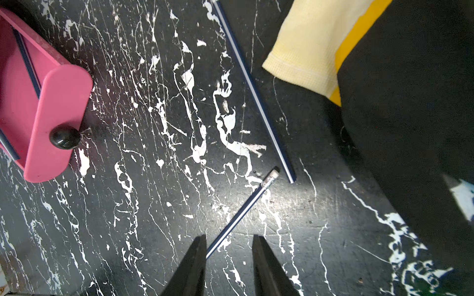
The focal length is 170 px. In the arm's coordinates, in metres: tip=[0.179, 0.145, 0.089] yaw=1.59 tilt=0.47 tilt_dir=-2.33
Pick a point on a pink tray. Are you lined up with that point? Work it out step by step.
Pink tray: at (74, 86)
Going straight down, the gripper lands at: (256, 194)
Gap right in the picture ≈ -0.228 m
Gap up in the picture ≈ 0.107 m
Picture right, in the arm's axes = (cos(yaw), sin(yaw)) = (cos(1.59), sin(1.59)) = (-0.019, 1.000)
Picture up, in the arm's axes = (-sin(yaw), cos(yaw)) = (-1.000, -0.019)
Move = gap right · picture right + gap up · picture up = -0.228 · (-0.019, 1.000) + 0.107 · (-1.000, -0.019) = (-0.103, -0.230) m
Goal = tip + move = (0.179, 0.145) + (-0.103, -0.230) = (0.076, -0.085) m
Distance to move = √((-0.103)² + (-0.230)²) = 0.252 m
Lined up (within 0.02 m)? 0.252 ≥ 0.02, so no
